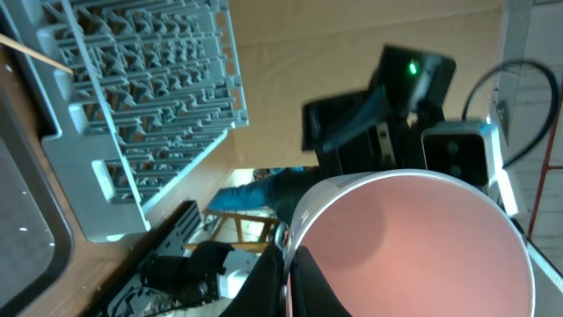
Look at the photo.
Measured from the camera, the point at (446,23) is 75.4cm away.
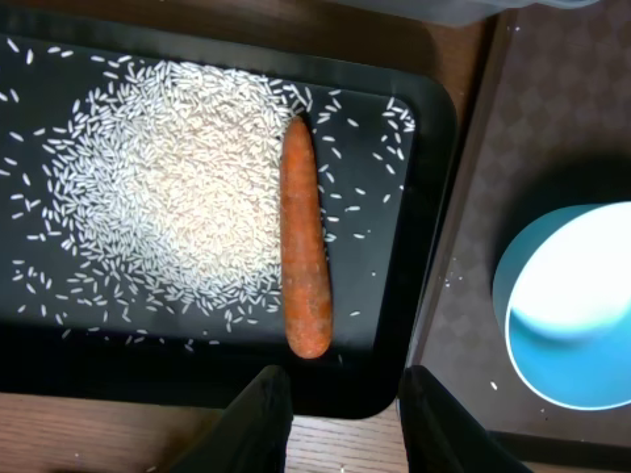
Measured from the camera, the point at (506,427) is 28.9cm away.
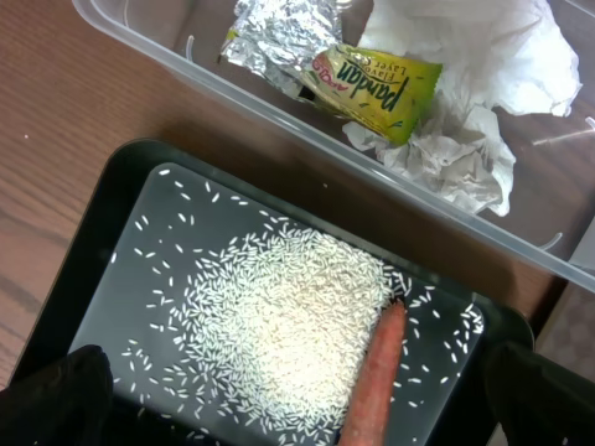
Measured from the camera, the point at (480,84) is 23.1cm away.
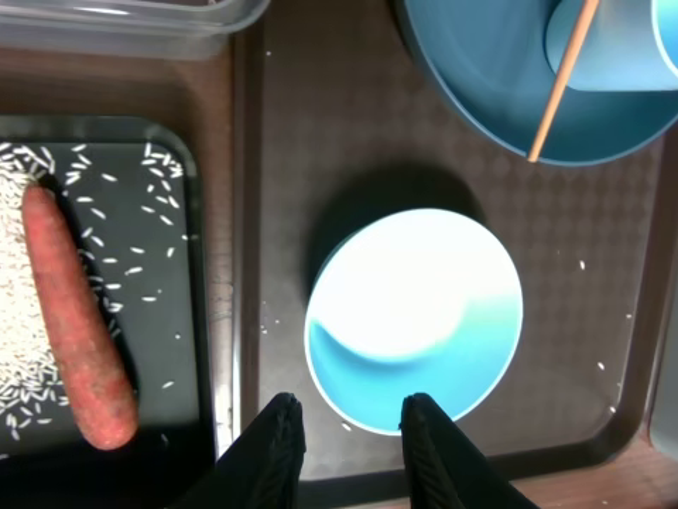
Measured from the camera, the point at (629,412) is 33.6cm away.
